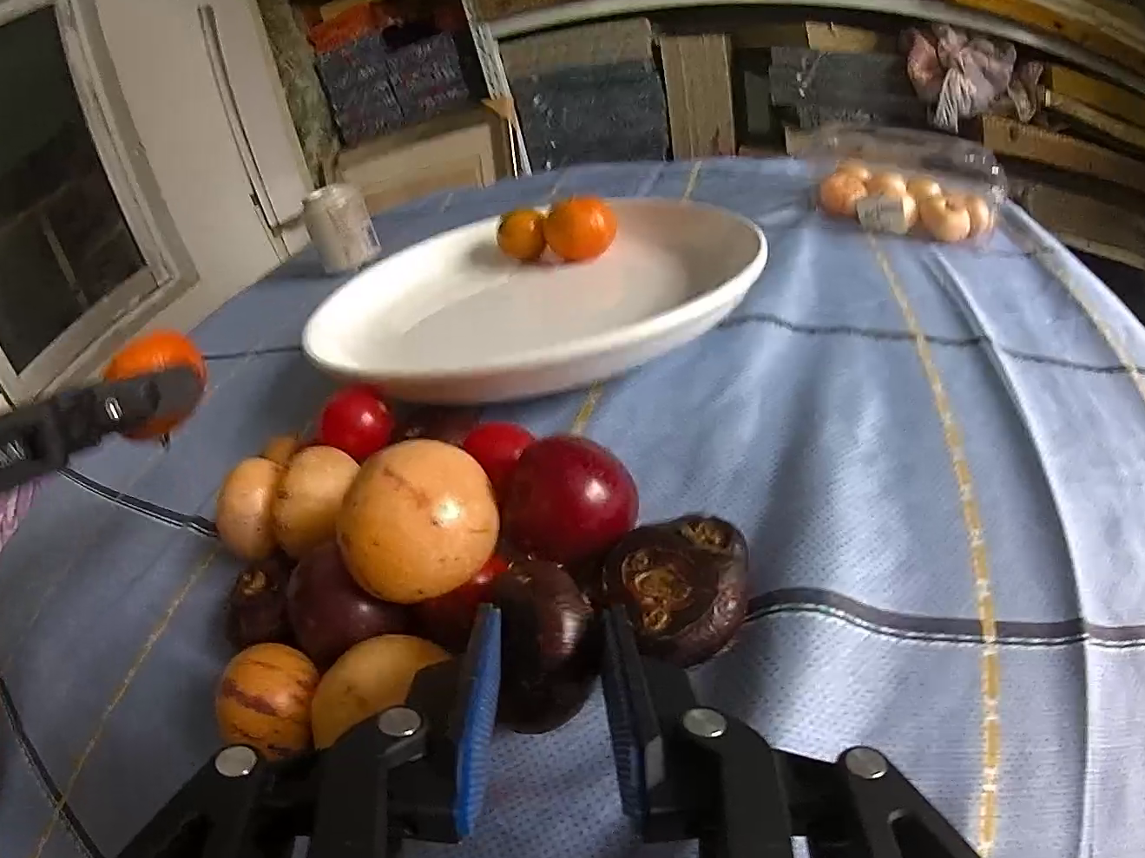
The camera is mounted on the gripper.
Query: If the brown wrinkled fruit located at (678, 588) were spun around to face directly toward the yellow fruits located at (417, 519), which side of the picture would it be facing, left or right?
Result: left
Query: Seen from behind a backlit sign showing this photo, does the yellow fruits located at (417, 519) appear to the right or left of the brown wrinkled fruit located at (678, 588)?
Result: right
